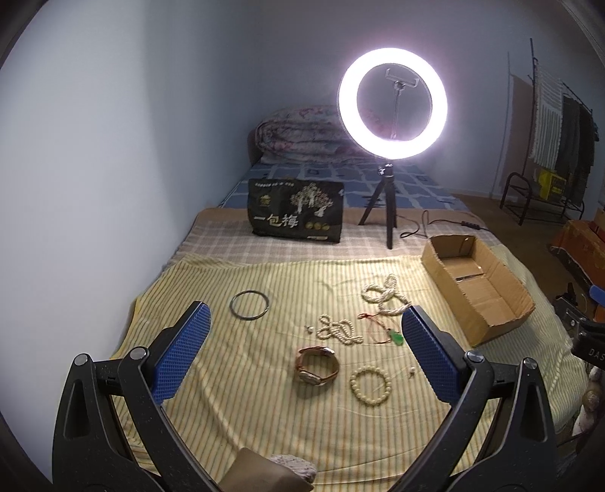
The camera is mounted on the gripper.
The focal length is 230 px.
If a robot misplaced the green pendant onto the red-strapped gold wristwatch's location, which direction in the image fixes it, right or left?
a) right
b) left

a)

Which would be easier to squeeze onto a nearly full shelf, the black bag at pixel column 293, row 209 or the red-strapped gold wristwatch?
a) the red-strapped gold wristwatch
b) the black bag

a)

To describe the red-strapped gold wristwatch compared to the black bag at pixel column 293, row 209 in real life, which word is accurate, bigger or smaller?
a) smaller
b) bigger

a)

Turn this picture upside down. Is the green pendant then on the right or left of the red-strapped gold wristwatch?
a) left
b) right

a)

